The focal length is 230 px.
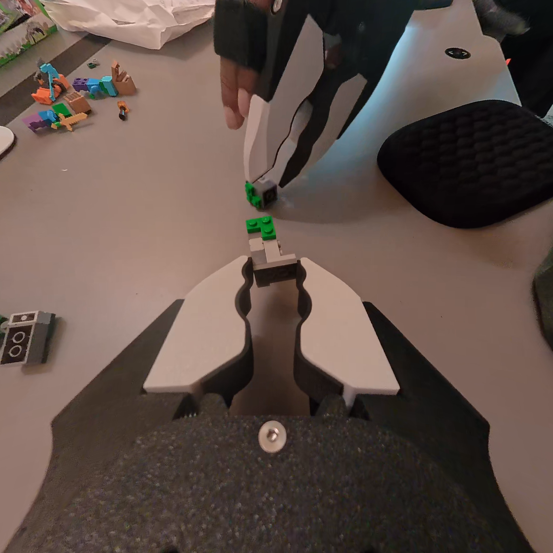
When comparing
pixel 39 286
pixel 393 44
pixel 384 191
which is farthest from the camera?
pixel 384 191

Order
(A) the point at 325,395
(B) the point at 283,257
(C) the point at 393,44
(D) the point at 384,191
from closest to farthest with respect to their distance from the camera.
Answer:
(A) the point at 325,395 → (B) the point at 283,257 → (C) the point at 393,44 → (D) the point at 384,191

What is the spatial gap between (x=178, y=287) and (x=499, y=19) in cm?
80.1

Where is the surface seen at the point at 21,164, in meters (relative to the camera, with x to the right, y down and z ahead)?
(-0.252, -0.111, 0.230)

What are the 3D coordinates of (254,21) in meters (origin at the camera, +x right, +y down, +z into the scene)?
(-0.011, -0.132, 0.120)

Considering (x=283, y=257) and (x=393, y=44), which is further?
(x=393, y=44)

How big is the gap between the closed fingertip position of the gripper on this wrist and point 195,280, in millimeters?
69

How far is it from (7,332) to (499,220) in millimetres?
366

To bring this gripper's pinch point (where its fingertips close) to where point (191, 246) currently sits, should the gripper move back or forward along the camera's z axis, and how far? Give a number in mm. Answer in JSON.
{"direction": "forward", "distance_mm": 45}

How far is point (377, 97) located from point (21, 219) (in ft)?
1.291

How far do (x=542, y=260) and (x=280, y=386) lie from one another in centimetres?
22.6

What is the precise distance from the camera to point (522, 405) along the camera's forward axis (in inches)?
5.48

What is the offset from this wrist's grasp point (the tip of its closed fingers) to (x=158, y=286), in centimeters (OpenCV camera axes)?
(-8.7, 1.6, 3.0)

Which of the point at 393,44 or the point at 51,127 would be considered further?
the point at 51,127

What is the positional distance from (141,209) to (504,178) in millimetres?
314

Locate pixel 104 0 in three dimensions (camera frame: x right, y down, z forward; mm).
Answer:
(-247, -395, 333)

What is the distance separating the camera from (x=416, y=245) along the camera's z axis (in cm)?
19.0

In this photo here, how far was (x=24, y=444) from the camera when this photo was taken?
0.129 metres

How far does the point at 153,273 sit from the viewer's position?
178 millimetres

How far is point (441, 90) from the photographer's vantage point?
29.2 centimetres

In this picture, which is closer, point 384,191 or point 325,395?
point 325,395

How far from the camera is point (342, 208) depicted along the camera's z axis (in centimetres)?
20.7

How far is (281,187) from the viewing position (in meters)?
0.218

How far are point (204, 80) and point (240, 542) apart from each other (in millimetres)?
407

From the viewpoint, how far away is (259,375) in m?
0.146

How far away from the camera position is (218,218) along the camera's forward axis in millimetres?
202

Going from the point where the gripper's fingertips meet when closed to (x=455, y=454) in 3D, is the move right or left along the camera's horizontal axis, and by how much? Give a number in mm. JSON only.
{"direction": "right", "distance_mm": 40}
